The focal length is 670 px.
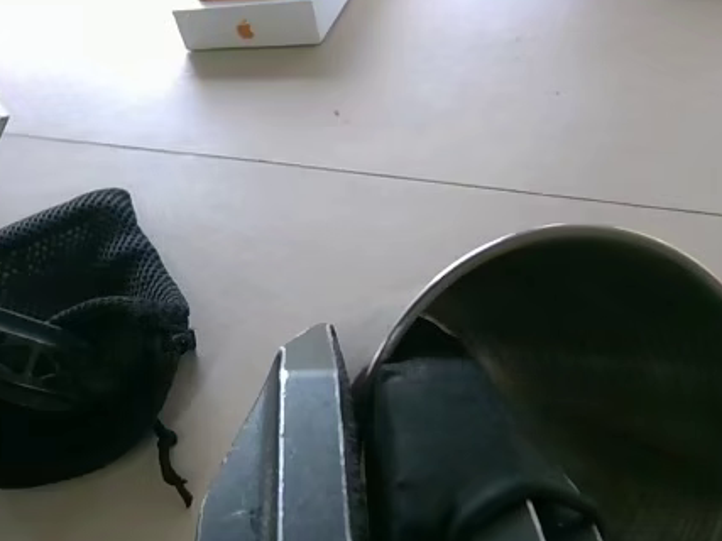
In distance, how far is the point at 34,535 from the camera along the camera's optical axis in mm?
206

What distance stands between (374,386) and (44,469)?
18.2 centimetres

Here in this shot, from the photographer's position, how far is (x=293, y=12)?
14.54 inches

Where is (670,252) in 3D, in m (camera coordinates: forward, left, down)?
(0.101, -0.044, -0.002)

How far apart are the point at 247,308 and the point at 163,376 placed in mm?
46

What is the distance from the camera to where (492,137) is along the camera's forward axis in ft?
0.985

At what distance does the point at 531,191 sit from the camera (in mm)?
275

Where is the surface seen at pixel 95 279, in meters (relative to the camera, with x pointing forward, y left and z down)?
(0.258, 0.105, 0.004)

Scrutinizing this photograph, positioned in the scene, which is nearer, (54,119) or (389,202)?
(389,202)

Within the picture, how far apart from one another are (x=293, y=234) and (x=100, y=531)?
5.39 inches

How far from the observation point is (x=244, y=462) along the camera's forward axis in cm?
6.5

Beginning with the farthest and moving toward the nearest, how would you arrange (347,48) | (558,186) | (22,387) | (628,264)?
1. (347,48)
2. (558,186)
3. (22,387)
4. (628,264)

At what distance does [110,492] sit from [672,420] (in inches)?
6.93

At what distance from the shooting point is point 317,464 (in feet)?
0.205

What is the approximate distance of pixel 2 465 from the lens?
21.5cm

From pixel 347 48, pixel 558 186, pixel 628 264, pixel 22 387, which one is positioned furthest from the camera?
pixel 347 48

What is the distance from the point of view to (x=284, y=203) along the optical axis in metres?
0.295

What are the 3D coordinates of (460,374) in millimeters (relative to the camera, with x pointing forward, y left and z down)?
(75, -11, 12)

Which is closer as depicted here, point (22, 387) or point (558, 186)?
point (22, 387)

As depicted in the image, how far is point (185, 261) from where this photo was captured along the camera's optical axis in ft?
0.922

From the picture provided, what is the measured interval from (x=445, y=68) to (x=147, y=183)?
0.158 m

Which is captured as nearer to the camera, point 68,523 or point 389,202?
point 68,523

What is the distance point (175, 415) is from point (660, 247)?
0.176 metres
